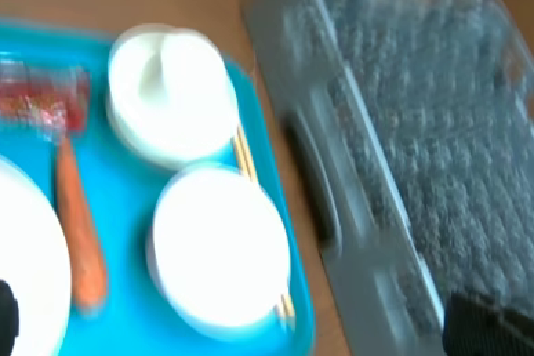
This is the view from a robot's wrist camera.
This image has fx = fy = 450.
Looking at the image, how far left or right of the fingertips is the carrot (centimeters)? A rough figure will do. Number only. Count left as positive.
+11

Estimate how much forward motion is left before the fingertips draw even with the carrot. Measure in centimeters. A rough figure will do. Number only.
20

